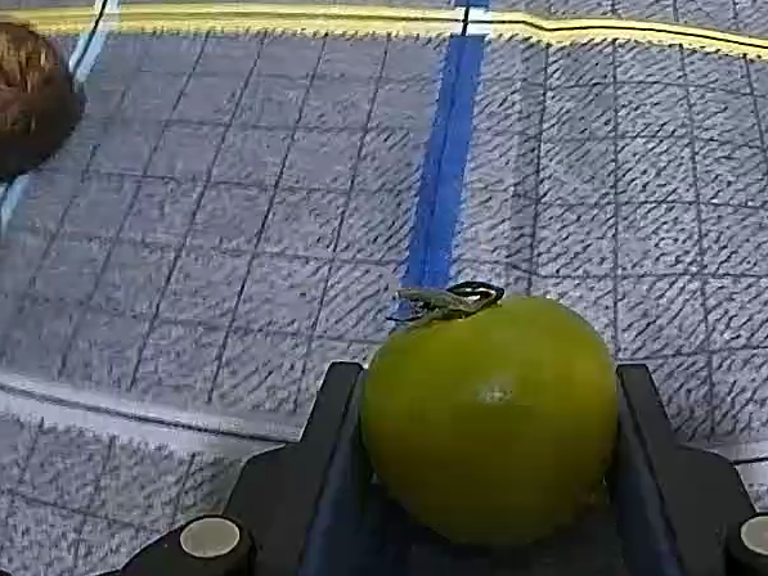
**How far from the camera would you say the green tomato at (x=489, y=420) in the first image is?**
0.096 m.

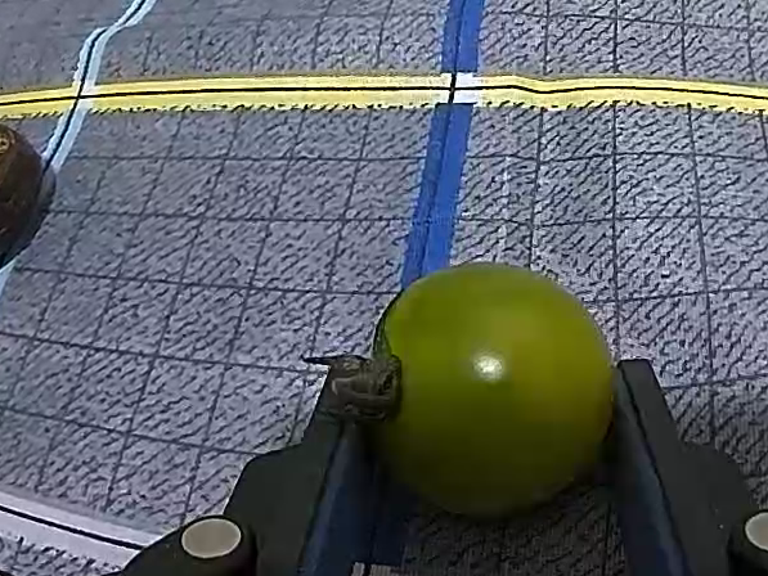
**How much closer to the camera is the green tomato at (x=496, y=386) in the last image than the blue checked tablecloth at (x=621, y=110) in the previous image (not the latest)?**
0.075 m.

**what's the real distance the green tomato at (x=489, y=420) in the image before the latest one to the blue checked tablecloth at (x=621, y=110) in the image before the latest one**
0.094 m.

